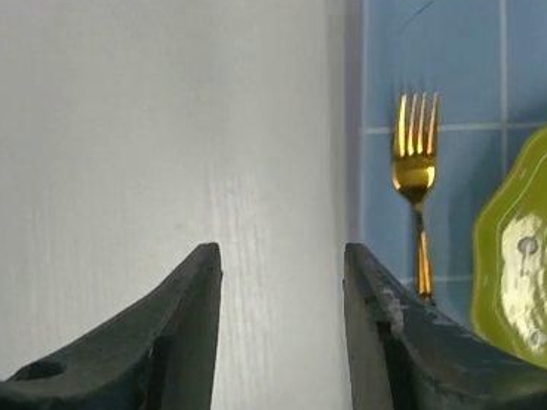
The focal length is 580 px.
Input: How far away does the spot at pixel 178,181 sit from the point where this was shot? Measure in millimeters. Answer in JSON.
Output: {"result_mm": 323}
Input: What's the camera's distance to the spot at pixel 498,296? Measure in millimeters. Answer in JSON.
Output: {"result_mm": 300}
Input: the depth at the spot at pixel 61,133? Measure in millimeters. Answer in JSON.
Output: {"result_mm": 325}
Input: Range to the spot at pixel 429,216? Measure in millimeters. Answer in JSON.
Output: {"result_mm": 311}
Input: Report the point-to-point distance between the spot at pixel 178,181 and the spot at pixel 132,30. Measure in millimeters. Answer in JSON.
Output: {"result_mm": 87}
